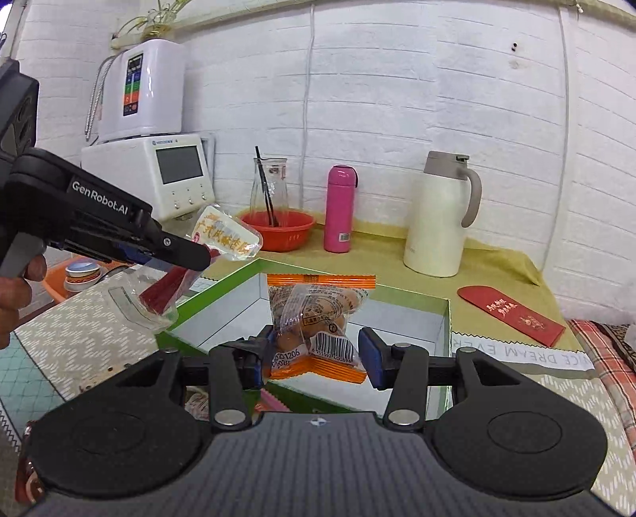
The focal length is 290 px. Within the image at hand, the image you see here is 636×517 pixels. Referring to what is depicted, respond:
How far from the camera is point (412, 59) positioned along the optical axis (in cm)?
56.7

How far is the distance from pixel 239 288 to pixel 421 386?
1.185 ft

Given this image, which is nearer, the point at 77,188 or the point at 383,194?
the point at 77,188

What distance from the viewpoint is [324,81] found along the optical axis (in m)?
0.656

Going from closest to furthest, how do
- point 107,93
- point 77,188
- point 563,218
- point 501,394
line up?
point 501,394
point 77,188
point 563,218
point 107,93

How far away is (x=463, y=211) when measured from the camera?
551mm

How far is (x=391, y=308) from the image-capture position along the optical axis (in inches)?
14.91

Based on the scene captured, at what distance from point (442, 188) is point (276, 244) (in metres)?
0.375

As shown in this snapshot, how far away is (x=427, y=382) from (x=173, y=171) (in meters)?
0.792

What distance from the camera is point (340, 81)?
64.5cm

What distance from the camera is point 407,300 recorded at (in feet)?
1.208

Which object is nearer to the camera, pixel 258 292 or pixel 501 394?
pixel 501 394

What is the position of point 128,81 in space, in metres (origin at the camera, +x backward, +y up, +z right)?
(-0.594, 0.500, -0.539)

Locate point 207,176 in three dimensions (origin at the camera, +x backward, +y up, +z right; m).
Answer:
(-0.819, 0.247, -0.335)

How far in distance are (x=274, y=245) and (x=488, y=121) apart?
1.917 feet

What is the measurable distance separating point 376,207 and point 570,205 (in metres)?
0.520

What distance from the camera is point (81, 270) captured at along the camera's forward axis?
624 mm

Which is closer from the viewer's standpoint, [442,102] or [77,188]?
[77,188]

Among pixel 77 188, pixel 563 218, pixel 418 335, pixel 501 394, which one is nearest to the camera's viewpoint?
pixel 501 394

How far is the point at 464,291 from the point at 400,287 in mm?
133

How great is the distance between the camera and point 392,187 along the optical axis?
69.3 cm

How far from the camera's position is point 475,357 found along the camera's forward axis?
8.3 centimetres

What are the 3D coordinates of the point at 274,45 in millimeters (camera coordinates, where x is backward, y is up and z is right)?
(-657, 589, -125)
